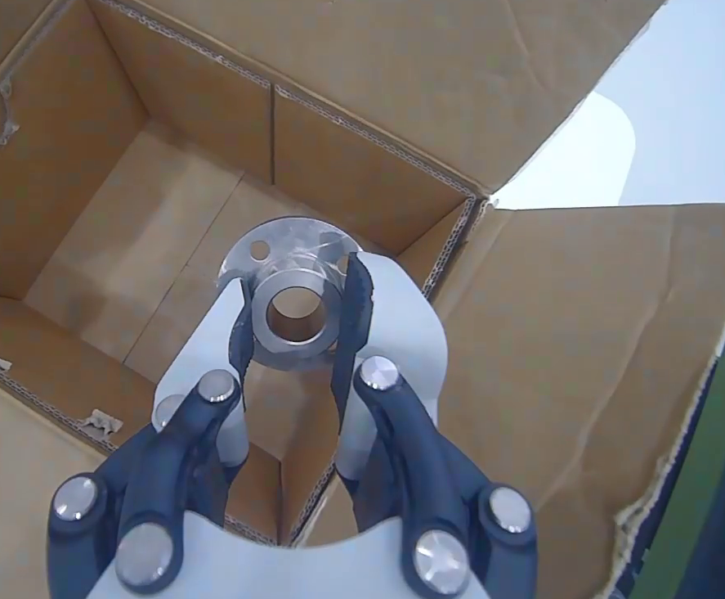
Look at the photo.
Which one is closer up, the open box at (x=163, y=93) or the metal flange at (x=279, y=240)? The metal flange
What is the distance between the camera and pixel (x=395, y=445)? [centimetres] 7.8 cm
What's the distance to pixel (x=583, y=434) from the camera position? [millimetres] 157 mm
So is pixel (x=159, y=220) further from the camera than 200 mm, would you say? Yes
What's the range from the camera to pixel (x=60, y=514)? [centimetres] 5.9 cm
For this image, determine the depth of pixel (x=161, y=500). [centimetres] 6.1 cm
